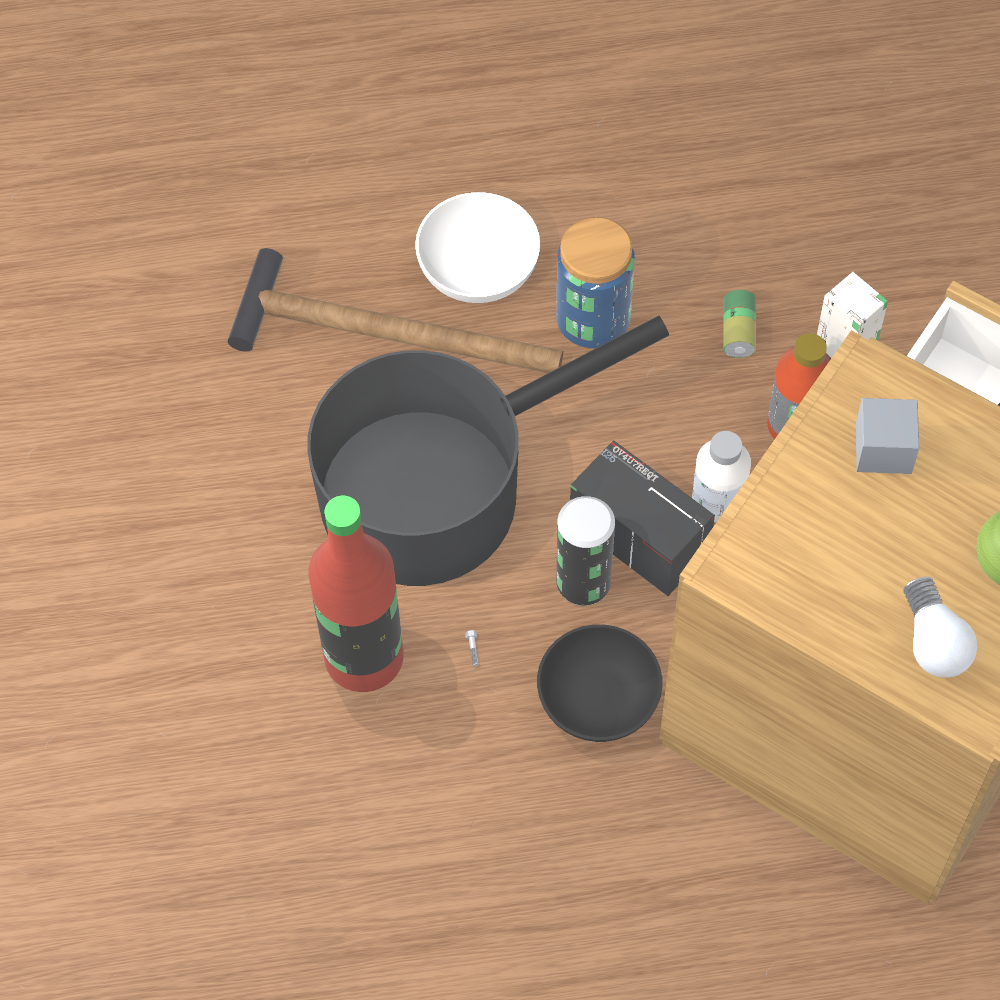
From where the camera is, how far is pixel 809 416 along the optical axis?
2.050 meters

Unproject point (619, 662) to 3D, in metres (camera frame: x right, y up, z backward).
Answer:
(0.113, -0.154, -2.323)

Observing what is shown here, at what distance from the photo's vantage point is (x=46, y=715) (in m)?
2.313

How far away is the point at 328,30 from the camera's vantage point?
2682 mm

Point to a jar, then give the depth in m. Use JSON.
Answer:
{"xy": [594, 282], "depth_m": 2.381}

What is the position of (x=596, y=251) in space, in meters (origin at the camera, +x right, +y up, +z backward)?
(0.094, 0.242, -2.384)

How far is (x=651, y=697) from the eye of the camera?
7.524ft

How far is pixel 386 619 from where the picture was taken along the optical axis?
2.207 m

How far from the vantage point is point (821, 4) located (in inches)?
105.95

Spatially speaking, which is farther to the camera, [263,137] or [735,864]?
[263,137]

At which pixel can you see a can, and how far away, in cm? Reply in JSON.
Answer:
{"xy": [585, 550], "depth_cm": 224.8}

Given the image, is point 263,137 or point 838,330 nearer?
point 838,330

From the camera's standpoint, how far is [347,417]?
7.898ft

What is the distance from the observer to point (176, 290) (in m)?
2.530

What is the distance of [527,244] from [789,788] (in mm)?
658

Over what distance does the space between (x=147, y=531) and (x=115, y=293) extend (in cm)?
28.0

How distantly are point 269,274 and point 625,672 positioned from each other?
0.563 m

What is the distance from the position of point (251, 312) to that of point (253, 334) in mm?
23

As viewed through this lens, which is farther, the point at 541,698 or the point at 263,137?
the point at 263,137
